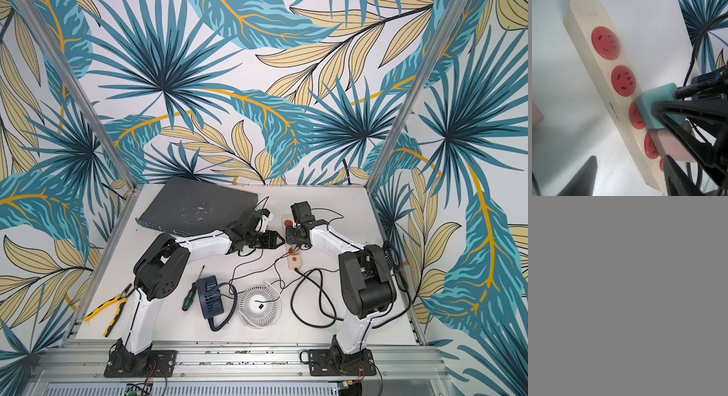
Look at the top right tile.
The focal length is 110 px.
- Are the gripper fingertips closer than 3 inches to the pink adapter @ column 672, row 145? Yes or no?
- yes
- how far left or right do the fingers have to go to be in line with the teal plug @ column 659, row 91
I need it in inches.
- 1.3 inches right
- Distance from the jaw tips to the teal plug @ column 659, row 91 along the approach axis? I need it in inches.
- 1.8 inches
